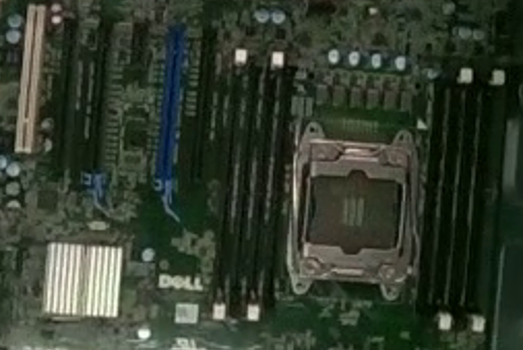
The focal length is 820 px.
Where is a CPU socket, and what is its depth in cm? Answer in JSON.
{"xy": [354, 189], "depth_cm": 49.3}
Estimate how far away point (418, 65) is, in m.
0.500
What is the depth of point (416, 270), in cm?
49.7
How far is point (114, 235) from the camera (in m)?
0.484
